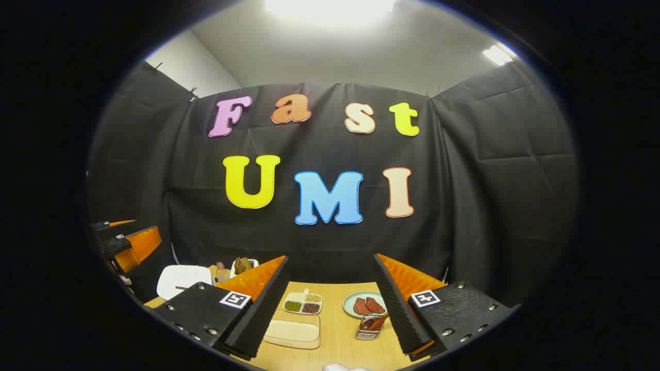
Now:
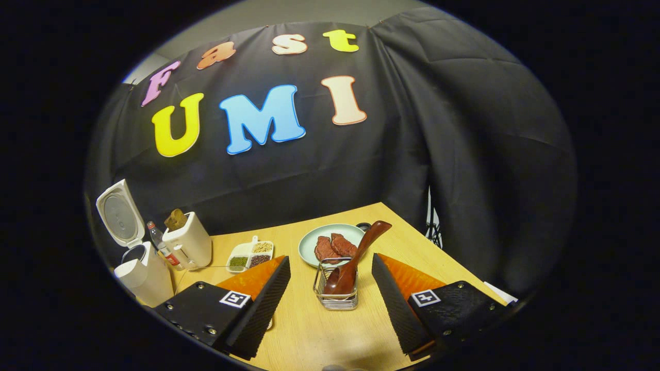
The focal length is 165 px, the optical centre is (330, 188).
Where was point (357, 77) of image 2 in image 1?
[413, 168]
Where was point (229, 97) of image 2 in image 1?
[304, 170]
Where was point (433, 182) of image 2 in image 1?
[451, 265]
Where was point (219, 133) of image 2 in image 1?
[291, 201]
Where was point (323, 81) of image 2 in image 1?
[384, 172]
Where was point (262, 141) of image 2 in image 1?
[326, 220]
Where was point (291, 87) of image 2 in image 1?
[358, 175]
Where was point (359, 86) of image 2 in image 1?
[413, 179]
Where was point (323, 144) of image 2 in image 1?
[374, 229]
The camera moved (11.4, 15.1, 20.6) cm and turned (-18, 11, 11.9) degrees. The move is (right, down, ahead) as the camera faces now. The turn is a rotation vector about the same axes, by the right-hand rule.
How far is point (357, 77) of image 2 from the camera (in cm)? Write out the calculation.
In image 1: (413, 168)
Lens distortion: too large to triangulate
Estimated depth ≈ 63.0 cm
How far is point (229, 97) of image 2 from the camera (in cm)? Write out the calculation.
In image 1: (304, 170)
Lens distortion: too large to triangulate
Estimated depth ≈ 50.7 cm
